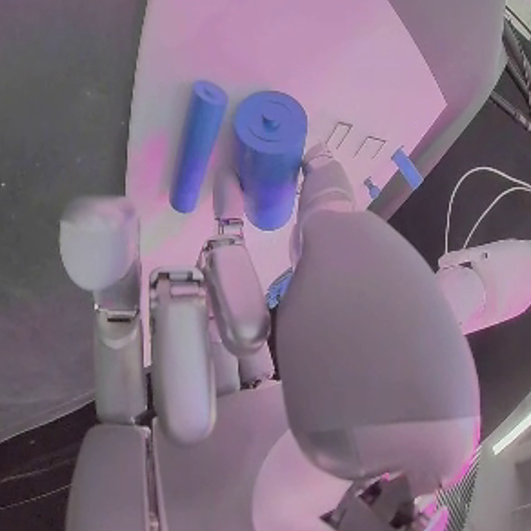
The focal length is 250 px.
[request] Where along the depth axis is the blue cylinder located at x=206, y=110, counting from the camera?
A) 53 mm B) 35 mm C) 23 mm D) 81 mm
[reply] D) 81 mm
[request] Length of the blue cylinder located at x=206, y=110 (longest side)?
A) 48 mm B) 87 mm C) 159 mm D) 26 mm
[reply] A) 48 mm
